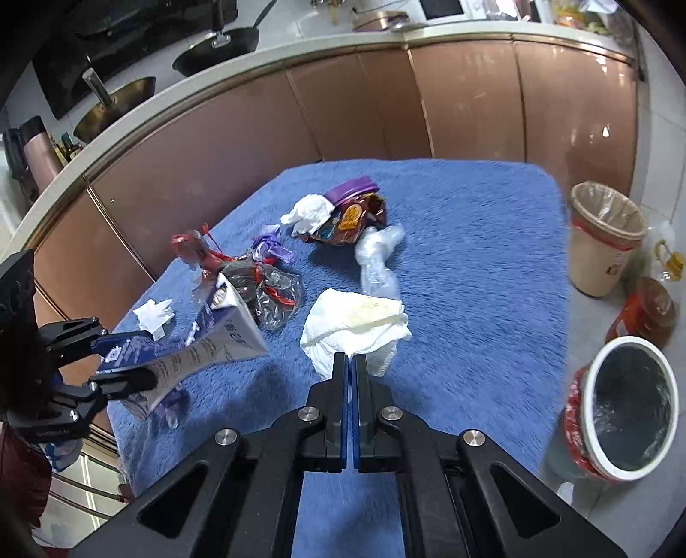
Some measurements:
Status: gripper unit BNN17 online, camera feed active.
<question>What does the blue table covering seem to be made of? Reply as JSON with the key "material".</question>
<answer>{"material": "fabric"}</answer>
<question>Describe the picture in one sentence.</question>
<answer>In a kitchen, black robot grippers reach over a blue fabric-covered table scattered with crumpled tissues, wrappers and plastic bags, with bins standing to the right.</answer>
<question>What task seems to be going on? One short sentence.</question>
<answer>The robot seems to be clearing trash off a table.</answer>
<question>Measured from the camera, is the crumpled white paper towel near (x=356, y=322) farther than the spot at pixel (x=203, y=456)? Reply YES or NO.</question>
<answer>YES</answer>
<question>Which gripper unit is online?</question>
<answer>Unit BNN17</answer>
